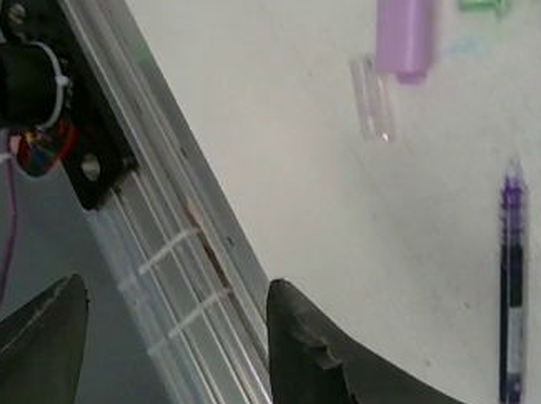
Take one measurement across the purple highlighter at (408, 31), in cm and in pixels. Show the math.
True span ≈ 2.6 cm
Edges: (377, 29), (434, 33)
Span in the image = √((434 - 377)² + (33 - 29)²) = 57 px
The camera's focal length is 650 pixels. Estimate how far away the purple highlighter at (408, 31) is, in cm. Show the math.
Distance from the camera = focal length × true span / span in the image = 650 × 2.6 / 57 = 29.6 cm
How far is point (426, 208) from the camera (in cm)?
31.5
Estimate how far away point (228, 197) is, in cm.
40.6
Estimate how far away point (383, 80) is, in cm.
32.1
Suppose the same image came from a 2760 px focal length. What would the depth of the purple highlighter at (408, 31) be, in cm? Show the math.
Distance from the camera = focal length × true span / span in the image = 2760 × 2.6 / 57 = 125.9 cm
